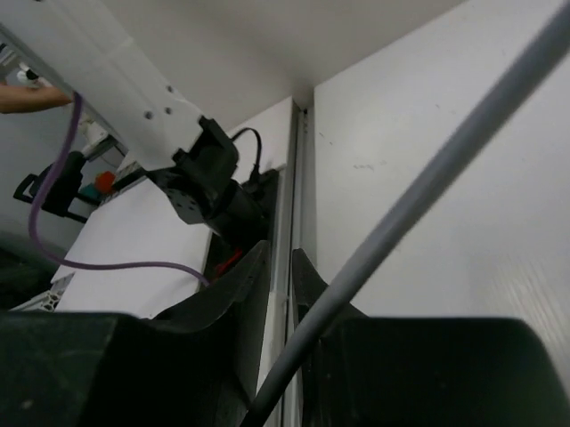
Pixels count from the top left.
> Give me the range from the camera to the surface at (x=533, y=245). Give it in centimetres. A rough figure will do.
Approximately 24 centimetres.
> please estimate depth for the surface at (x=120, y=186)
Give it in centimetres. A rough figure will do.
Approximately 94 centimetres.
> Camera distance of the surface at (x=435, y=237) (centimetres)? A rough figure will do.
Approximately 29 centimetres.
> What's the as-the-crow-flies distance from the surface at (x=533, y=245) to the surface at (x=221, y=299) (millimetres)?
Approximately 245 millimetres.
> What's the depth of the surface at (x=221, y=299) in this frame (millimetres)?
Approximately 89 millimetres.
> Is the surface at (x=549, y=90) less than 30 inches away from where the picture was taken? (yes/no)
Yes.
